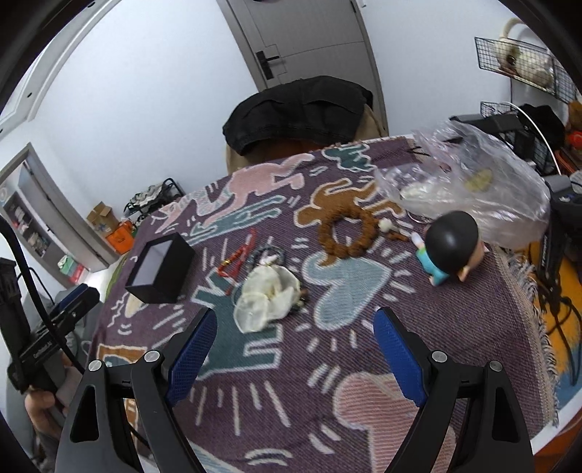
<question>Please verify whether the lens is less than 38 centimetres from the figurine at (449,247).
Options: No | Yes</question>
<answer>Yes</answer>
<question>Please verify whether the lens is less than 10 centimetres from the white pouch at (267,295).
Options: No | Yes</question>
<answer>No</answer>
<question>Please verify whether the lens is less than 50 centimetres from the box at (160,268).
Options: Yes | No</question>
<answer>Yes</answer>
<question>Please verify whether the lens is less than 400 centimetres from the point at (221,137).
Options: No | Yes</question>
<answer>Yes</answer>
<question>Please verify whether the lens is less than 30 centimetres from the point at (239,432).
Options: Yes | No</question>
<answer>Yes</answer>
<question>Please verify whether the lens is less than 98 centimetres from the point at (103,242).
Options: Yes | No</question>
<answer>No</answer>
